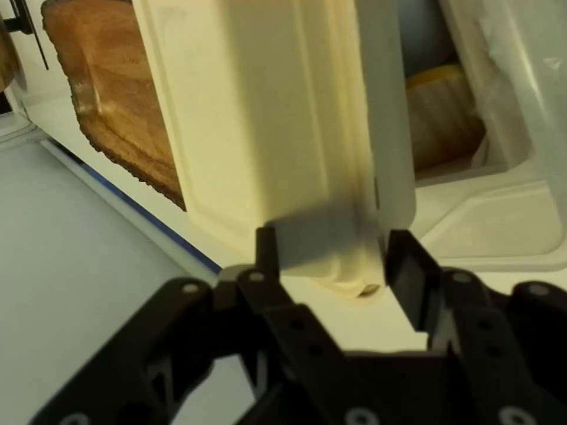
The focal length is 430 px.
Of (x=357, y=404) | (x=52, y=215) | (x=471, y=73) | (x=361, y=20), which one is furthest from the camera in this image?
(x=52, y=215)

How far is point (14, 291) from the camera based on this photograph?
909 mm

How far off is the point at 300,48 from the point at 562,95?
100 mm

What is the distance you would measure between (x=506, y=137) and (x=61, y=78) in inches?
43.40

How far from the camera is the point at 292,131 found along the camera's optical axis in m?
0.16

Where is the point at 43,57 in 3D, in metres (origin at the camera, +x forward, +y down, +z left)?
(1.080, -0.401, 0.620)

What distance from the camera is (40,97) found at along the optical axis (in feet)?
4.49

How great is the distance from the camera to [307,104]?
153mm

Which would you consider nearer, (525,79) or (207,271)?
(525,79)

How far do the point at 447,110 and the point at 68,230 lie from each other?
3.657 feet

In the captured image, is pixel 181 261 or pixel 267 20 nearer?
pixel 267 20

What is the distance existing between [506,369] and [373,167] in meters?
0.08

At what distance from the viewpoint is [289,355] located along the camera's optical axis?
8.6 cm

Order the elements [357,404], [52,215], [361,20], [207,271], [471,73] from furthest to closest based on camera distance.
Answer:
[52,215], [207,271], [471,73], [361,20], [357,404]

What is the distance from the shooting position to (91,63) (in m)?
0.74

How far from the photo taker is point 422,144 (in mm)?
216

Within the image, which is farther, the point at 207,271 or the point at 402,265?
the point at 207,271

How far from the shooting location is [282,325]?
0.315 feet

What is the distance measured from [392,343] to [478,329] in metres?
0.35

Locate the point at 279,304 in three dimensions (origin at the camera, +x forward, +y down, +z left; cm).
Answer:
(11.3, 2.4, 0.1)

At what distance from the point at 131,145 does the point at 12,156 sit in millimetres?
1156

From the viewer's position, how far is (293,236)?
167 millimetres

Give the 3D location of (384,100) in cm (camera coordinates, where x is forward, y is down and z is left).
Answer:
(15.8, -4.0, -3.6)
